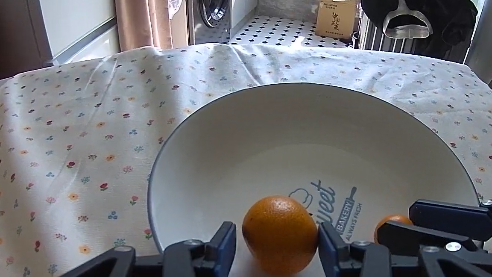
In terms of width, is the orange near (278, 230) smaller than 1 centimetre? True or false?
False
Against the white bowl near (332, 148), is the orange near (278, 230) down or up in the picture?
Down
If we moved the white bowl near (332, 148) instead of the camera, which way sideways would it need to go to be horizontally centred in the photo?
Left
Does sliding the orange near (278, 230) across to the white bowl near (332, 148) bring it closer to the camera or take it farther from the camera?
Farther
